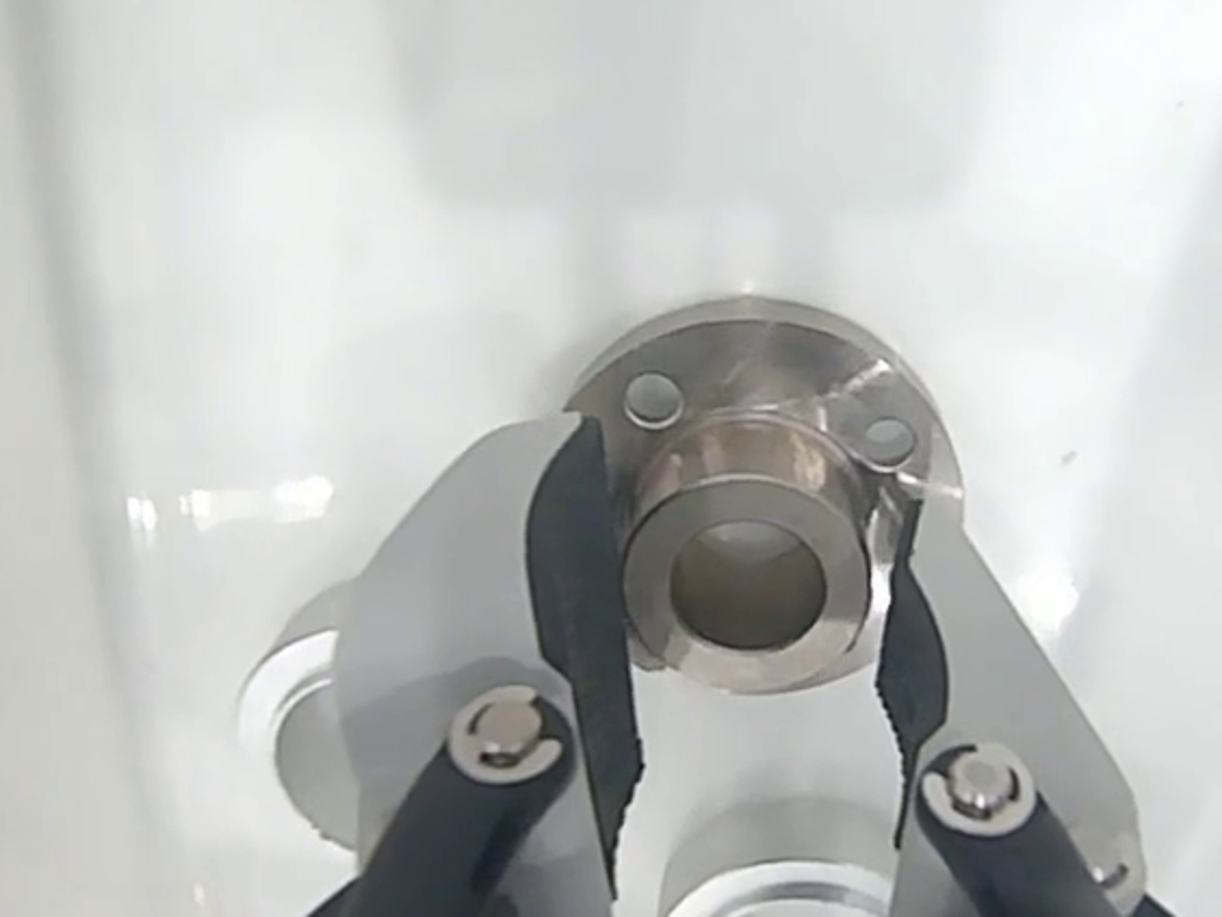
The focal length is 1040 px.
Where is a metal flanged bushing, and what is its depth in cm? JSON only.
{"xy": [772, 443], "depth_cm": 12.5}
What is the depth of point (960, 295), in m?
0.13
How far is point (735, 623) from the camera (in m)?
0.13
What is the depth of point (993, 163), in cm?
12.3
